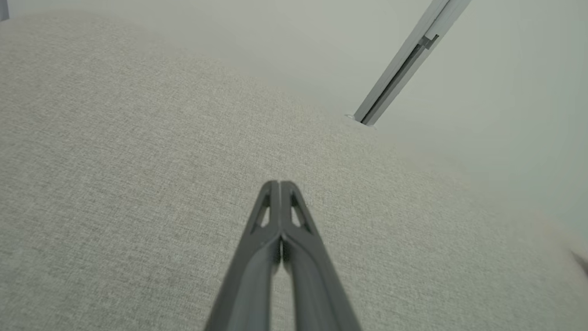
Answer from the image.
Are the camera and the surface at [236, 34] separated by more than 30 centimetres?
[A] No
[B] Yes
B
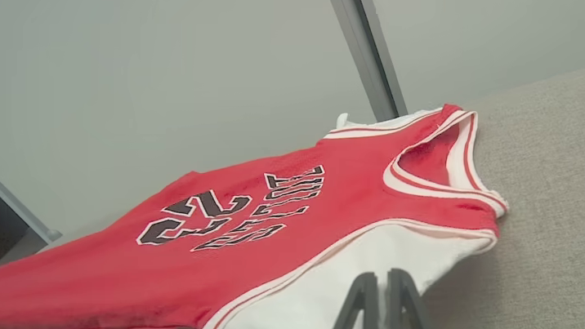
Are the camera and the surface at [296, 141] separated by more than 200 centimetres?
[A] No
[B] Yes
A
